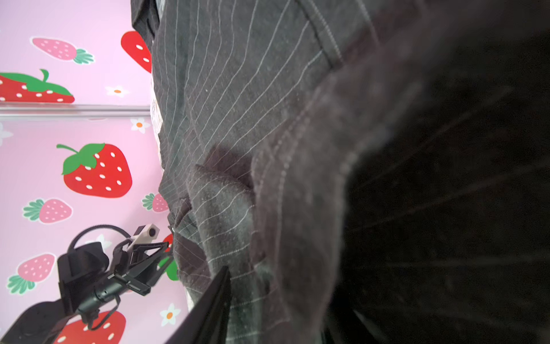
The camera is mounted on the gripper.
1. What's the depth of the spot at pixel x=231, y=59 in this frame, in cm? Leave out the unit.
10.9
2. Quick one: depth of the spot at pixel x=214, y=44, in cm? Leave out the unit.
12.0
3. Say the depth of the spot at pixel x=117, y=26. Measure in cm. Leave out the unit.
42.0
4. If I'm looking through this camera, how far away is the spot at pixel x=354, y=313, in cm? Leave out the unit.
6.4
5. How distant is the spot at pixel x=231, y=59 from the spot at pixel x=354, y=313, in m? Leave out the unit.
0.123
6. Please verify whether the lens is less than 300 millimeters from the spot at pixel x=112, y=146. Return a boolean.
false
